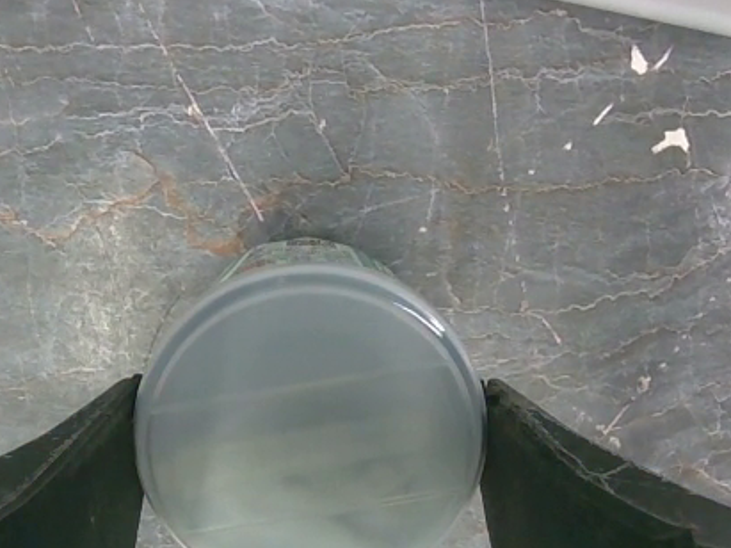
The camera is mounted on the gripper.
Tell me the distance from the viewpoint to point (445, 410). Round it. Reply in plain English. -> I'd estimate 13 cm.
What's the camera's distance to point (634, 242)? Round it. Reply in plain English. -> Around 21 cm.
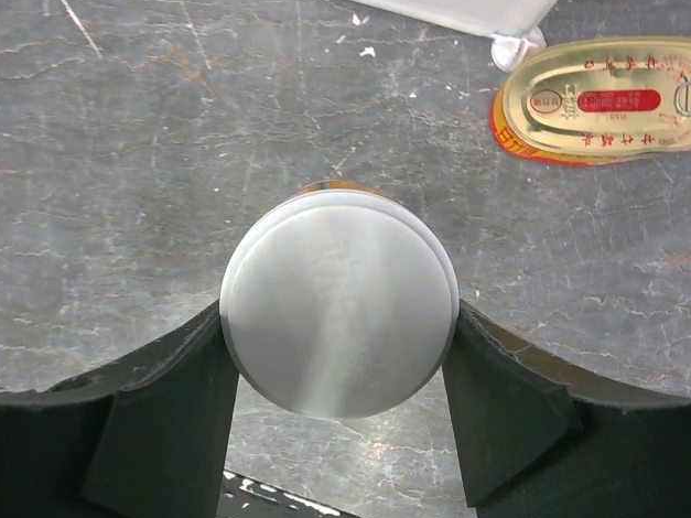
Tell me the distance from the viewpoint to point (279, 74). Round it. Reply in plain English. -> I'd estimate 32 cm.
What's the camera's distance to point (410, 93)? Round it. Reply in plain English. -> Around 32 cm.
